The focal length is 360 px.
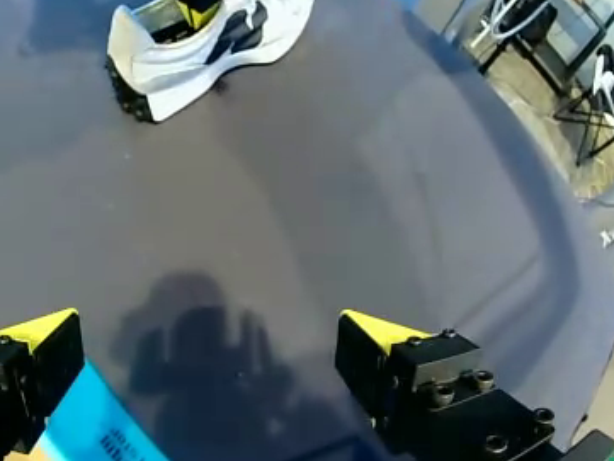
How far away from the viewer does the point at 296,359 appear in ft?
1.037

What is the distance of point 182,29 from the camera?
1.067ft

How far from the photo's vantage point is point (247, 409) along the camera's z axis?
293 millimetres

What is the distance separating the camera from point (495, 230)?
0.417 meters

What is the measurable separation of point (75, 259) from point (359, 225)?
27.9cm

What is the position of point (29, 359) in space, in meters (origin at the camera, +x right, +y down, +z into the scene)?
(-0.061, 0.033, 0.062)

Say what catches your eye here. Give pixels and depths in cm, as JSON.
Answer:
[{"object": "white shoe", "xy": [274, 2], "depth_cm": 34.4}, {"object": "dark table", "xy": [385, 191], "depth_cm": 38.6}]

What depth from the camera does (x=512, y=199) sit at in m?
0.441

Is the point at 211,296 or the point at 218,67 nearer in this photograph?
the point at 211,296

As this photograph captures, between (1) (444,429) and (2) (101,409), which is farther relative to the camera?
(2) (101,409)

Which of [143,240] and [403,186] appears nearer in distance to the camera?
[143,240]

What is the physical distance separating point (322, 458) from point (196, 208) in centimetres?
27.4

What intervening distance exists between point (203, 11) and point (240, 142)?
0.138 meters

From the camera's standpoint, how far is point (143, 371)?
27.6cm

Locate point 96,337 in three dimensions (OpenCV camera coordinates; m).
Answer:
(-0.179, 0.103, 0.271)

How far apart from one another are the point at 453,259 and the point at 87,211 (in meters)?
0.389

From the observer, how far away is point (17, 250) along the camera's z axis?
264 mm

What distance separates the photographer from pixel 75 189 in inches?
11.67
